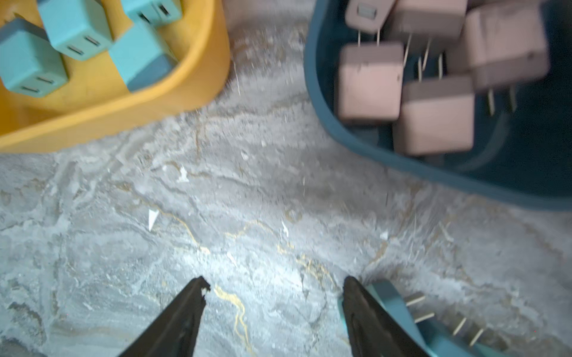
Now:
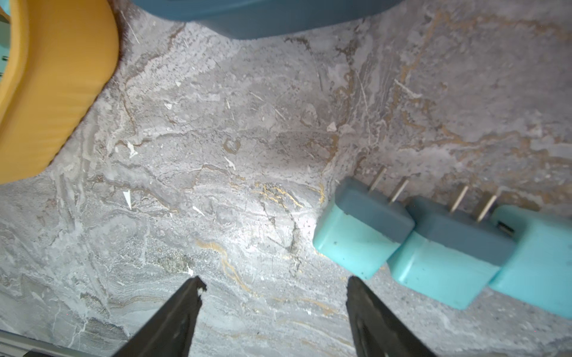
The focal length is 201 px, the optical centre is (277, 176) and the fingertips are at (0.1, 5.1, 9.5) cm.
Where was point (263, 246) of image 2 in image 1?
[287, 314]
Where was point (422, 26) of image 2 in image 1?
[465, 196]
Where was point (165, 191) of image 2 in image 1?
[202, 228]
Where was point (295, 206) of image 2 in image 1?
[332, 287]
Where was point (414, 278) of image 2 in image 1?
out of view
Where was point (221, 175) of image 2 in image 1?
[271, 235]
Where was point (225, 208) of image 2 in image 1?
[262, 266]
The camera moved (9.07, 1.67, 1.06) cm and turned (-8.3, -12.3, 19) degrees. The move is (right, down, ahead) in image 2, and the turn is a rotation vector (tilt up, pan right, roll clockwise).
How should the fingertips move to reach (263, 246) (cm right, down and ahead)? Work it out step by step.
Match in image 1: (287, 314)
Lens distortion: small
With the camera's turn undone = (287, 314) rotated by (8.3, 12.3, -19) degrees = (367, 264)
Parallax in x = 367 - 263 = 104 px
Pixels from centre = 367 - 277 = 90 px
Depth = (focal length · move right - pixels from centre · move ahead) / parallax = (201 · 9.07 - 90 · 1.06) / 104 = (1823.07 - 95.4) / 104 = 1727.67 / 104 = 16.6 cm
Right of the camera ≈ -1.1 cm
Down from the camera ≈ 5.4 cm
From the fingertips = (right, down, depth) - fingertips = (-1.1, 5.4, 16.6) - (0.1, 5.1, 9.5) = (-1.2, 0.3, 7.1) cm
If I closed now, would that point be between the fingertips? no
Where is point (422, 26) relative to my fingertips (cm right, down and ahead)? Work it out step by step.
Match in image 1: (465, 196)
Lens distortion: small
With the camera's turn undone = (465, 196) rotated by (8.3, 12.3, -19) degrees = (563, 78)
Parallax in x = 563 - 422 = 141 px
Pixels from centre = 563 - 277 = 286 px
Depth = (focal length · move right - pixels from centre · move ahead) / parallax = (201 · 9.07 - 286 · 1.06) / 141 = (1823.07 - 303.16) / 141 = 1519.91 / 141 = 10.8 cm
Right of the camera ≈ 7.9 cm
Down from the camera ≈ -7.6 cm
From the fingertips = (right, down, depth) - fingertips = (7.9, -7.6, 10.8) - (0.1, 5.1, 9.5) = (7.8, -12.7, 1.3) cm
If I closed now, would that point be between the fingertips? no
